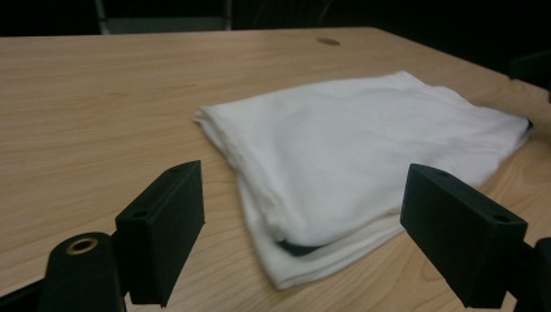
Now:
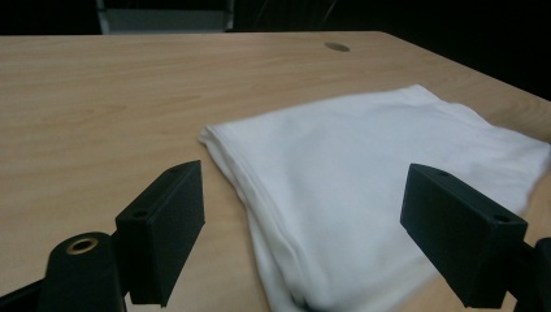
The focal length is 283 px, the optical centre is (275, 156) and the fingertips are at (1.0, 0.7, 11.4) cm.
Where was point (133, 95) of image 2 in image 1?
[133, 84]
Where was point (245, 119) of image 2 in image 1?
[237, 100]
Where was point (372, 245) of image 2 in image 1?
[350, 201]
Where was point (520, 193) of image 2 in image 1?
[493, 159]
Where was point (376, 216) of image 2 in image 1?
[356, 180]
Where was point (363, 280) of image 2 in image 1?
[340, 227]
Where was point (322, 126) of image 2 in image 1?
[311, 107]
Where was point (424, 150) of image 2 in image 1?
[406, 126]
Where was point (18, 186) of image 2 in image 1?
[32, 158]
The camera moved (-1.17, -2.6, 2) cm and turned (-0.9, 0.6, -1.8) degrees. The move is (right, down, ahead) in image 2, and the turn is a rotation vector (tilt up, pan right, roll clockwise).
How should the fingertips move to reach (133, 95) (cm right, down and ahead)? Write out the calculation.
In image 1: (133, 84)
Lens distortion: small
Corrected for the turn = (133, 84) rotated by (0.9, -0.6, 1.8) degrees = (131, 74)
Disparity in y = 74 - 95 = -21 px
Pixels from centre = 74 - 156 = -82 px
Depth = (focal length * move down - pixels from centre * move ahead) / disparity = (283 * (-2.6) - (-82) * 2) / (-21) = (-735.8 - (-164)) / (-21) = -571.8 / (-21) = 27.2 cm
Right of the camera: about -13.8 cm
Down from the camera: about -5.9 cm
From the fingertips = (right, down, depth) - fingertips = (-13.8, -5.9, 27.2) - (1.0, 0.7, 11.4) = (-14.8, -6.6, 15.8) cm
Would the fingertips close on that exact spot? no
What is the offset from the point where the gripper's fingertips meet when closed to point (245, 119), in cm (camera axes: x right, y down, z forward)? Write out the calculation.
In image 1: (237, 100)
Lens distortion: small
Corrected for the turn = (237, 100) rotated by (0.9, -0.6, 1.8) degrees = (236, 94)
Disparity in y = 94 - 119 = -25 px
Pixels from centre = 94 - 156 = -62 px
Depth = (focal length * move down - pixels from centre * move ahead) / disparity = (283 * (-2.6) - (-62) * 2) / (-25) = (-735.8 - (-124)) / (-25) = -611.8 / (-25) = 24.5 cm
Right of the camera = (x - centre x) * depth / focal length = (245 - 275) * 24.5 / 283 = -2.6 cm
Down from the camera = (y - centre y) * depth / focal length = (119 - 156) * 24.5 / 283 = -3.2 cm
From the fingertips = (right, down, depth) - fingertips = (-2.6, -3.2, 24.5) - (1.0, 0.7, 11.4) = (-3.6, -3.9, 13.1) cm
Would the fingertips close on that exact spot? no
